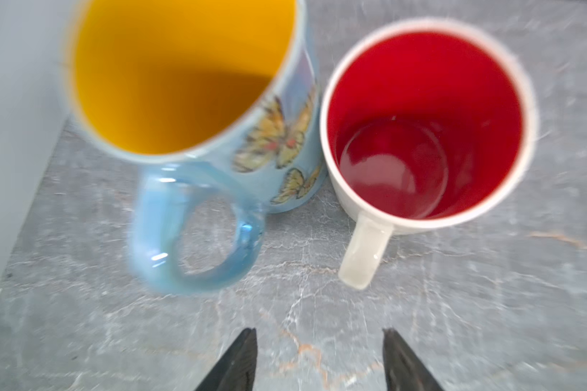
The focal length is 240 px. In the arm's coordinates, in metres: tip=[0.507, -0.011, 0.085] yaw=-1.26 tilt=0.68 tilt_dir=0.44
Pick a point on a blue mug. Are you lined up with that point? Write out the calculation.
Blue mug: pixel (260, 163)
Spot straight below the gripper: (329, 302)
Gap right in the image ≈ -0.019 m
Gap up in the image ≈ 0.062 m
Image right, in the arm's axes = (cos(yaw), sin(yaw)) = (cos(-1.26), sin(-1.26)) = (0.306, -0.952)
Image up, in the arm's axes = (-sin(yaw), cos(yaw)) = (0.952, 0.306)
Move = gap right * image right + gap up * image up = -0.019 * (0.306, -0.952) + 0.062 * (0.952, 0.306) = (0.053, 0.037) m
New position = tip + move = (0.507, -0.011) + (0.053, 0.037) = (0.560, 0.026) m
Distance to move = sqrt(0.053^2 + 0.037^2) = 0.065 m
Lined up (within 0.02 m)? 0.065 >= 0.02, so no
